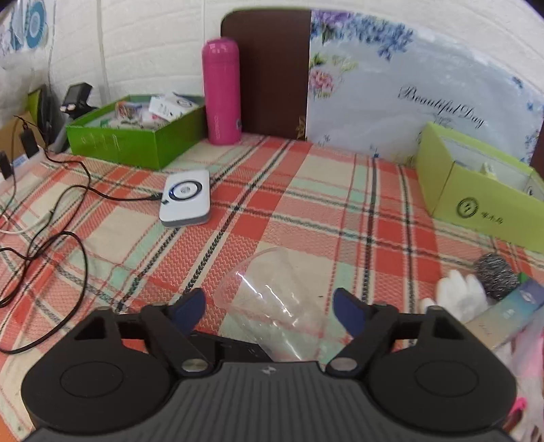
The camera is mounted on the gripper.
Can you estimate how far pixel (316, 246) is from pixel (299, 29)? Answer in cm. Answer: Somewhere around 35.6 cm.
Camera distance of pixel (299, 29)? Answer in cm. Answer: It's 32.2 cm away.
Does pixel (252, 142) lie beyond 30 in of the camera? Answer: nope
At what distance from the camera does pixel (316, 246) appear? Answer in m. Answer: Somewhere near 0.261 m.
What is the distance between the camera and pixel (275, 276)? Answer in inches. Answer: Maybe 9.0 in.
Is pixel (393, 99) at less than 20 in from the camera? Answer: yep
